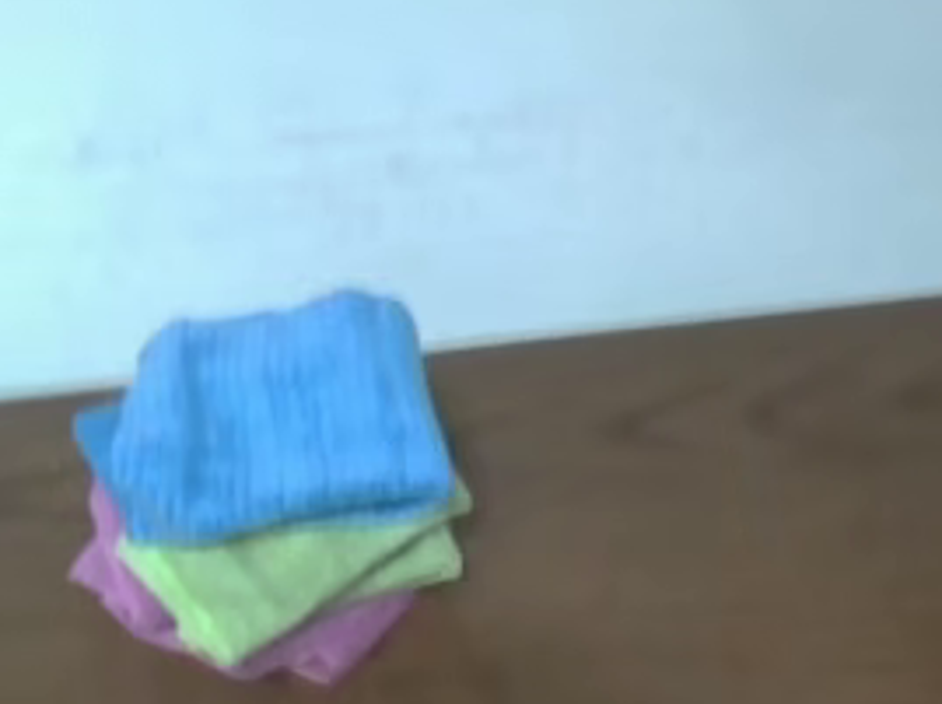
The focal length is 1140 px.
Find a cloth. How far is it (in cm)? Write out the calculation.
Position in the image: (274, 429)
Opposite edges: (89, 458), (427, 398)
Span in the image = sqrt((427 - 89)**2 + (458 - 398)**2) = 343 px
True span ~ 16.6 cm
Depth = focal length * true span / span in the image = 1140 * 16.6 / 343 = 55.2 cm
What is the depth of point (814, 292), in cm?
83.9
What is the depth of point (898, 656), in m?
0.600
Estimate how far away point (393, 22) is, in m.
0.674
